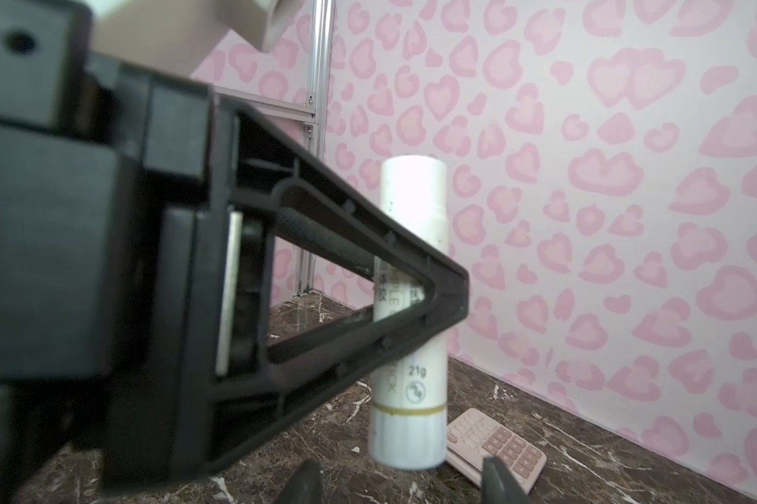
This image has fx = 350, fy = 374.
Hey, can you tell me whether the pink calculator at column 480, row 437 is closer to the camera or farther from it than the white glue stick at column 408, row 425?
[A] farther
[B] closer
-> A
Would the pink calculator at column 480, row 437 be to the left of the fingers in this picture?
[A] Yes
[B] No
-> B
